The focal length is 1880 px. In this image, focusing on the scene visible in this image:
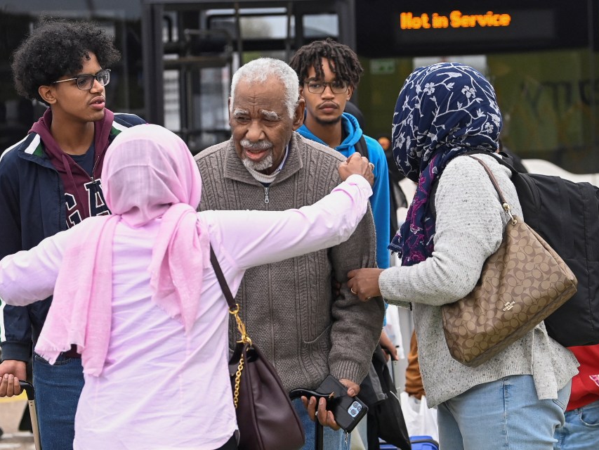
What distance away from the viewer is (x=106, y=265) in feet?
15.0

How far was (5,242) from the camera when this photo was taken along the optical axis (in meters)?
6.20

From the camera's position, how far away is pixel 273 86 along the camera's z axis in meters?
5.69

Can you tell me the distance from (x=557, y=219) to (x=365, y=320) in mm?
784

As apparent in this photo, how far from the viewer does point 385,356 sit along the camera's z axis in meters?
7.46

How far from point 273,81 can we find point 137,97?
10008 millimetres

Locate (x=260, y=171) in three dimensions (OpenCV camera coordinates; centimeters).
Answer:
(-12, -16, 582)

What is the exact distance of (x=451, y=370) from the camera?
213 inches

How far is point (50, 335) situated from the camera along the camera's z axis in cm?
470

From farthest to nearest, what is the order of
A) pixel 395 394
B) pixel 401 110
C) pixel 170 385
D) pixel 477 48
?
pixel 477 48 > pixel 395 394 > pixel 401 110 > pixel 170 385

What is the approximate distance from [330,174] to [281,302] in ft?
1.49

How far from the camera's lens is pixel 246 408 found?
4.98 meters

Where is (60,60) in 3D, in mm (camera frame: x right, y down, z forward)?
(-821, -563, 6462)

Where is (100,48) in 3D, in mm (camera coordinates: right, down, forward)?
(-713, -632, 6736)

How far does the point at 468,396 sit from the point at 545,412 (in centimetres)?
23

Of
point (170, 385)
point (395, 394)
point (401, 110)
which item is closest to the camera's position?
point (170, 385)

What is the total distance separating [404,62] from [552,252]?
10.8 meters

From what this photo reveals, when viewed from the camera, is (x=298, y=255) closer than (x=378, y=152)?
Yes

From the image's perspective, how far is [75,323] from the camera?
4.58 metres

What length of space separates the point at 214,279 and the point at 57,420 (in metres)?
1.68

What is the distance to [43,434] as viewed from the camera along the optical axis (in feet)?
20.6

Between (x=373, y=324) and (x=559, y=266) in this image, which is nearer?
(x=559, y=266)

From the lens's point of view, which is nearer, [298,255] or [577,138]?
[298,255]
